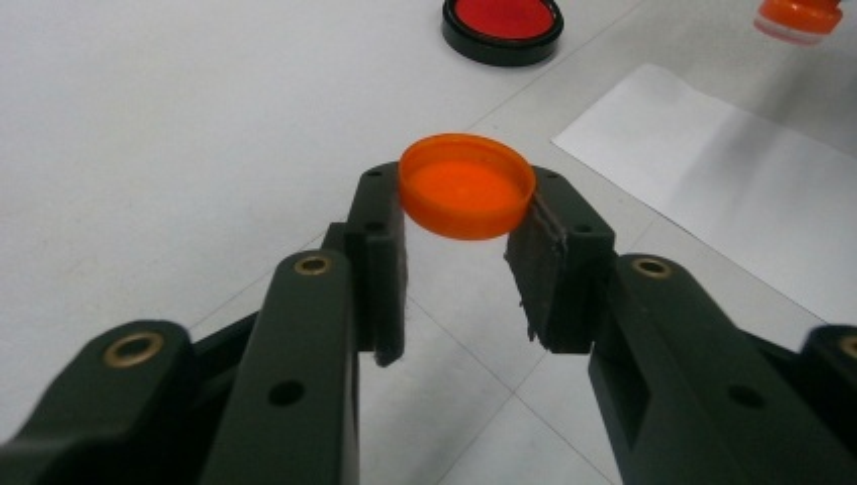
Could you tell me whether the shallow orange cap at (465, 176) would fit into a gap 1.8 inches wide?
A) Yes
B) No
A) Yes
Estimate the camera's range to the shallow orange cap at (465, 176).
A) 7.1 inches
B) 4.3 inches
B) 4.3 inches
